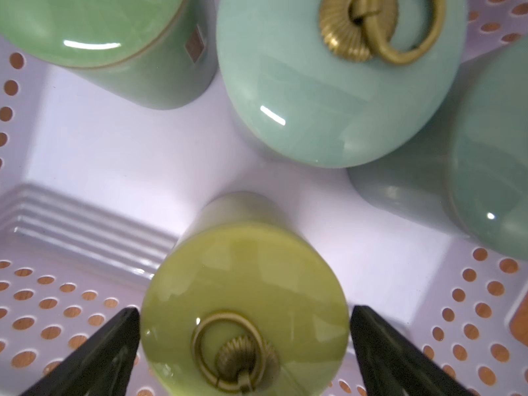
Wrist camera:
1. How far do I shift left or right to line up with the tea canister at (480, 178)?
Right: 7.8 centimetres
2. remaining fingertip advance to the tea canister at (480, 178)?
0.7 centimetres
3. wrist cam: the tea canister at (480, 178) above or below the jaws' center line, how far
Up: 5.9 centimetres
